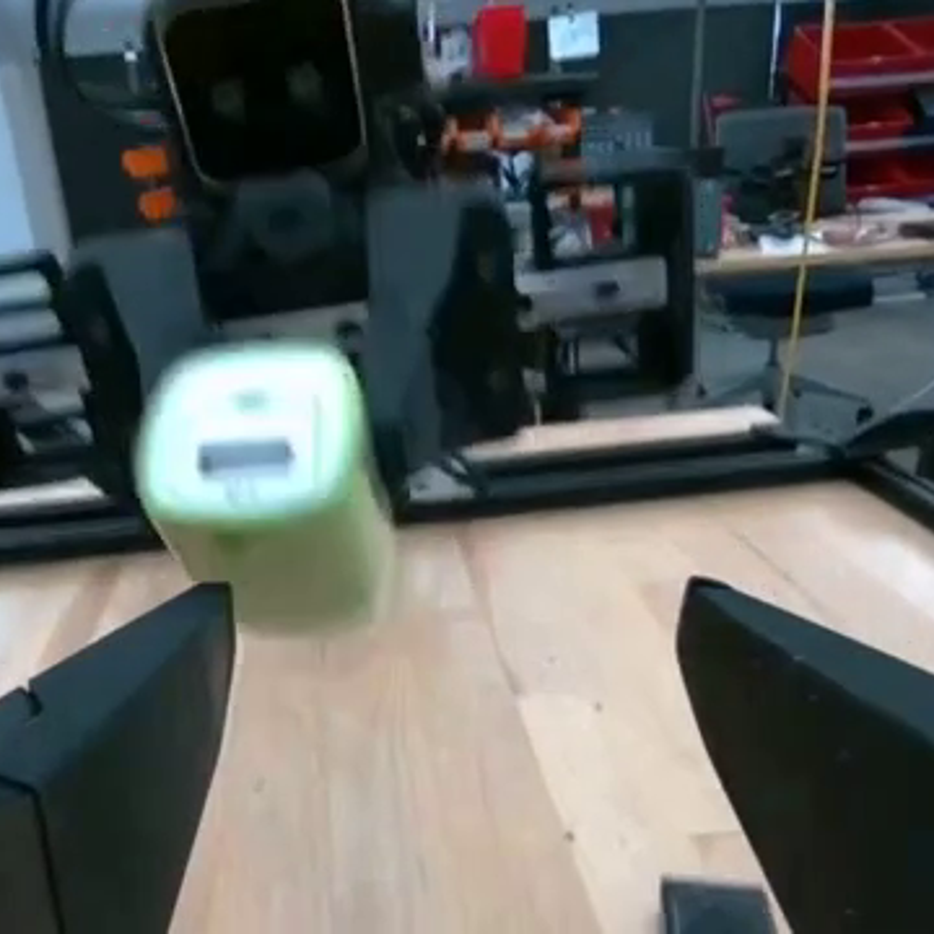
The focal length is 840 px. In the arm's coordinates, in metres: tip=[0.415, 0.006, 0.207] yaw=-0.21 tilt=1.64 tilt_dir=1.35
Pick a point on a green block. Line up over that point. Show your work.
Green block: pixel (265, 491)
Going straight down, the gripper lands: below the picture
Offset right in the picture ~ -0.021 m
Offset up in the picture ~ -0.003 m
Picture right, in the arm's axes = (cos(yaw), sin(yaw)) = (cos(-0.21), sin(-0.21)) = (0.978, -0.208)
Picture up, in the arm's axes = (-sin(yaw), cos(yaw)) = (0.208, 0.978)
Move = offset right * picture right + offset up * picture up = -0.021 * (0.978, -0.208) + (-0.003) * (0.208, 0.978) = (-0.021, 0.001) m
Target = tip + move = (0.415, 0.006) + (-0.021, 0.001) = (0.394, 0.007) m
Length of the move = sqrt((-0.021)**2 + 0.001**2) = 0.021 m
Lined up before moving (within 0.02 m)? 0.021 >= 0.02, so no
